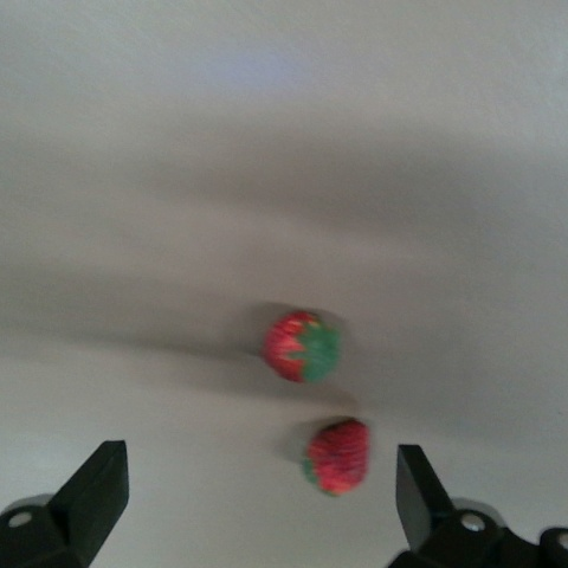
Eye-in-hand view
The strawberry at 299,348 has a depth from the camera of nineteen centimetres.
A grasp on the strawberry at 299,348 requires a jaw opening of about three centimetres.
